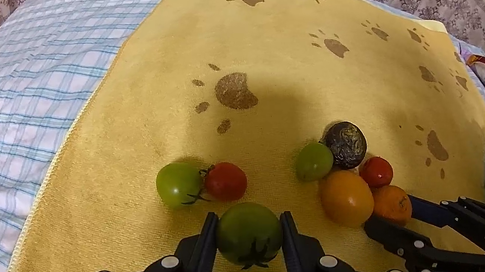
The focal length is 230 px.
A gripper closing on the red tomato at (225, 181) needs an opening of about three centimetres.
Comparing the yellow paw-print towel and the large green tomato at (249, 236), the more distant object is the yellow paw-print towel.
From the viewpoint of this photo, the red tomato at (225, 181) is fourteen centimetres away.
